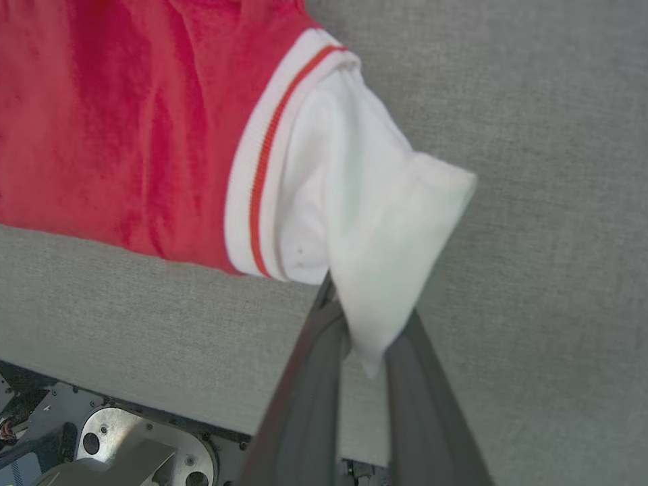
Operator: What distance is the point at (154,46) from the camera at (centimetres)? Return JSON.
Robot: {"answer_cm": 14.5}
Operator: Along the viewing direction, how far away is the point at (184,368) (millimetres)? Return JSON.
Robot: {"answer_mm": 171}
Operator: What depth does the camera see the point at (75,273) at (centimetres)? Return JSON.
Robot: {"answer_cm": 17.8}
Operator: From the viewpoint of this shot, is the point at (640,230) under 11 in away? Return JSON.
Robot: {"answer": true}
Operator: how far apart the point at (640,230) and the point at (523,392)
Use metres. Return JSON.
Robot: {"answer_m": 0.087}
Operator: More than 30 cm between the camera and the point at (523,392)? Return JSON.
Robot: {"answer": false}
